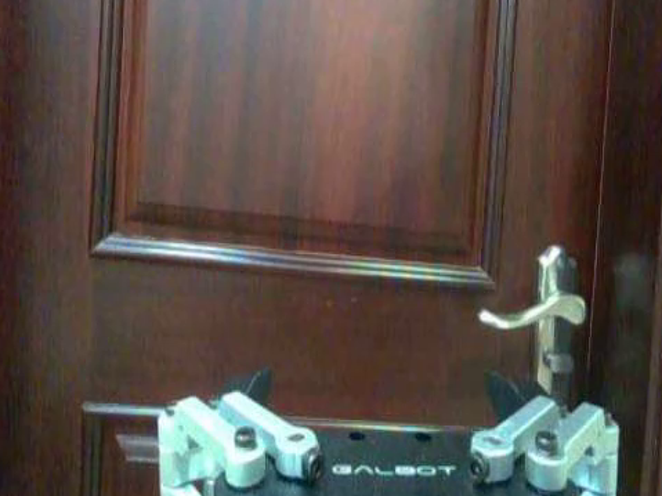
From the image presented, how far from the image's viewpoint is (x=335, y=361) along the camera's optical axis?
504mm

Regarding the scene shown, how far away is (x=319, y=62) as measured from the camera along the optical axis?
494mm

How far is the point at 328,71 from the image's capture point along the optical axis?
0.494 meters

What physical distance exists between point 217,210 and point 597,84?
443mm

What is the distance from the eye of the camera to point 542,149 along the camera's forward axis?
0.498 metres

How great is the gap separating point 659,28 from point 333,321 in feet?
1.319

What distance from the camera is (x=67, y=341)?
0.496 m

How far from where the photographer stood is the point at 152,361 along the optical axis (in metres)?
0.500

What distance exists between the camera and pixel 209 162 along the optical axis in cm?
49.5

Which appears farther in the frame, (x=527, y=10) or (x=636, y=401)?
(x=527, y=10)

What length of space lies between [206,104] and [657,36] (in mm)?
467

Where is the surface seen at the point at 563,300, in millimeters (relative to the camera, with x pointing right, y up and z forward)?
(243, -41, 457)

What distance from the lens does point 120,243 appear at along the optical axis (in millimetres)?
493

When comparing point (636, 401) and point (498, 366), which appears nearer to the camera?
point (636, 401)

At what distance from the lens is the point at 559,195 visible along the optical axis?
19.69 inches

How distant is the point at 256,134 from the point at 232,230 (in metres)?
0.082

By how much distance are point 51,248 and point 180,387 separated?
0.174m

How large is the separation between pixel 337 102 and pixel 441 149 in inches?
4.82

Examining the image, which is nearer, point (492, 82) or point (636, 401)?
point (636, 401)

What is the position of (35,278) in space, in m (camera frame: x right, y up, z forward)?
(-0.310, -0.023, 0.492)

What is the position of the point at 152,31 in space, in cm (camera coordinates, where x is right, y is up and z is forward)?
(-19.0, 17.5, 48.9)
